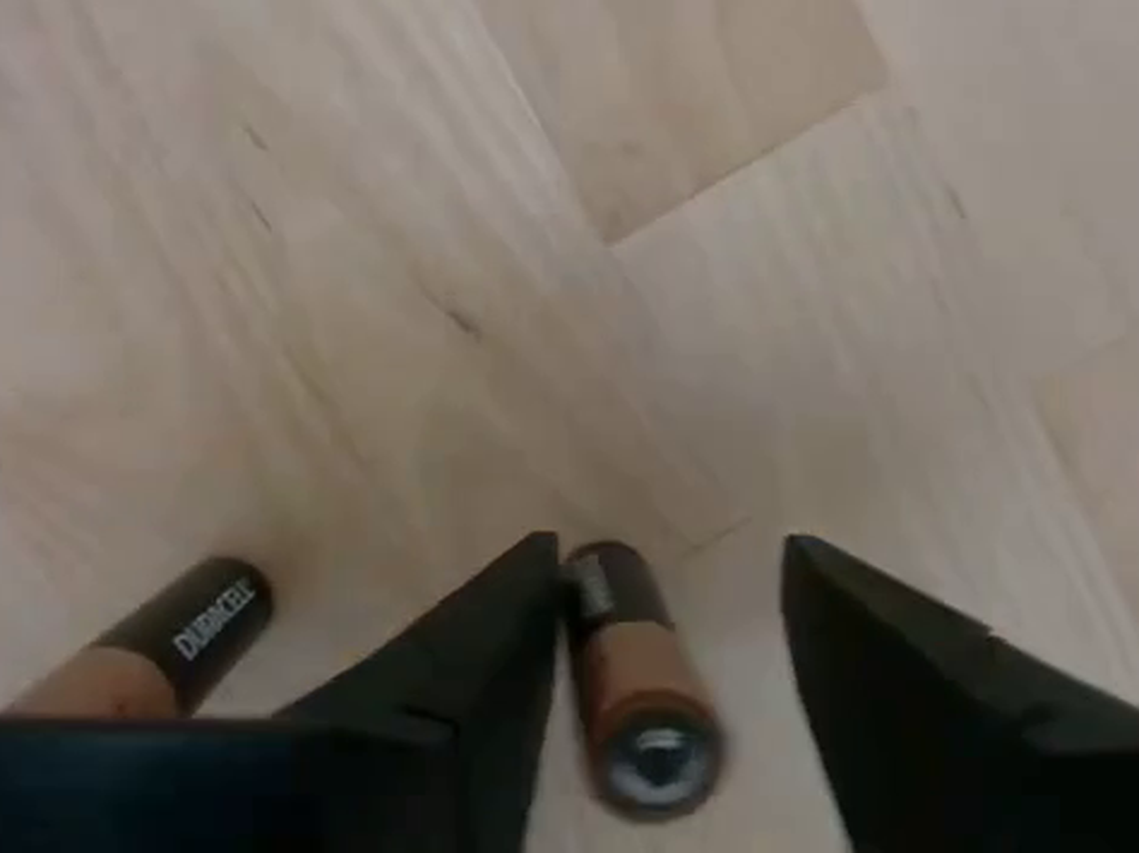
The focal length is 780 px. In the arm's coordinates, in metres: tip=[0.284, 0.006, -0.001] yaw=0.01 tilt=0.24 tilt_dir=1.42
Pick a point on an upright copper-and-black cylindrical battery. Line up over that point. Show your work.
Upright copper-and-black cylindrical battery: at (630, 686)
Where the gripper would land: (673, 546)
Offset right in the picture ≈ -0.009 m
Offset up in the picture ≈ -0.004 m
Picture right, in the arm's axes = (cos(yaw), sin(yaw)) = (cos(0.01), sin(0.01)) = (1.000, 0.010)
Picture up, in the arm's axes = (-sin(yaw), cos(yaw)) = (-0.010, 1.000)
Move = offset right × picture right + offset up × picture up = -0.009 × (1.000, 0.010) + (-0.004) × (-0.010, 1.000) = (-0.009, -0.004) m
Goal = tip + move = (0.284, 0.006) + (-0.009, -0.004) = (0.275, 0.002) m
Distance to move = √((-0.009)² + (-0.004)²) = 0.010 m
Lined up before the move (within 0.02 m)? 0.010 < 0.02, so yes
